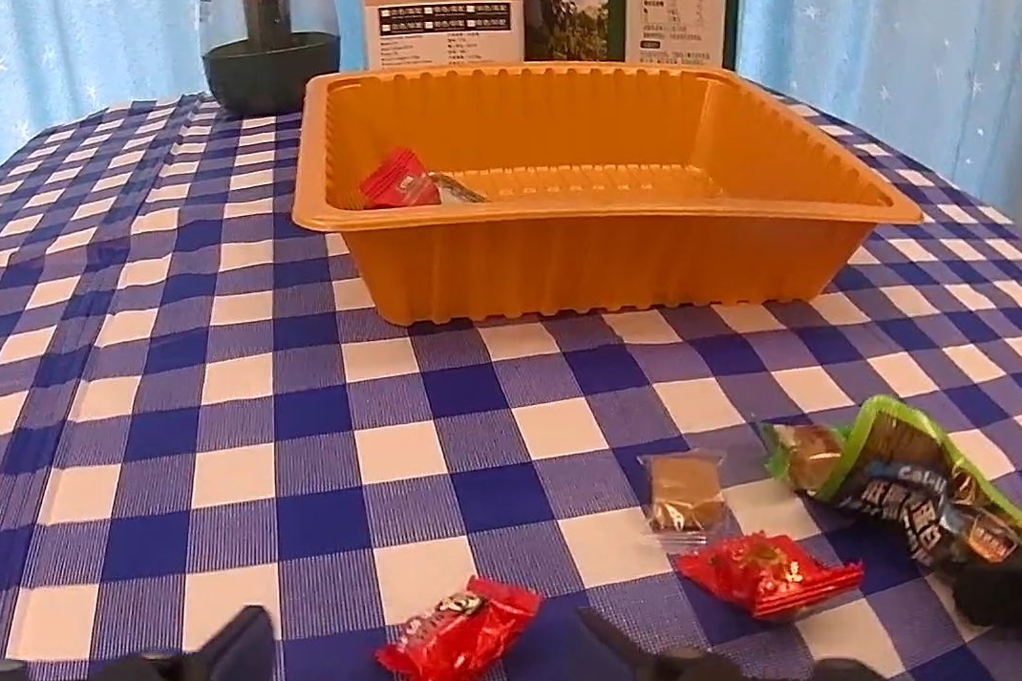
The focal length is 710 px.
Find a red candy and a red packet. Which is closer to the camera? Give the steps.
Red candy: pixel (456, 636), depth ~ 16.5 cm
Red packet: pixel (395, 180), depth ~ 28.0 cm
Compare the depths: 16.5 < 28.0
Closer to the camera: red candy
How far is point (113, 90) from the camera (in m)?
0.86
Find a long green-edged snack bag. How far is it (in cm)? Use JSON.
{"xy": [909, 483], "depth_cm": 17.4}
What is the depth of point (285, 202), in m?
0.40
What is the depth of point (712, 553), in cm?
19.7
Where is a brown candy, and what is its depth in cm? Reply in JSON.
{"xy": [685, 493], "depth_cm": 20.4}
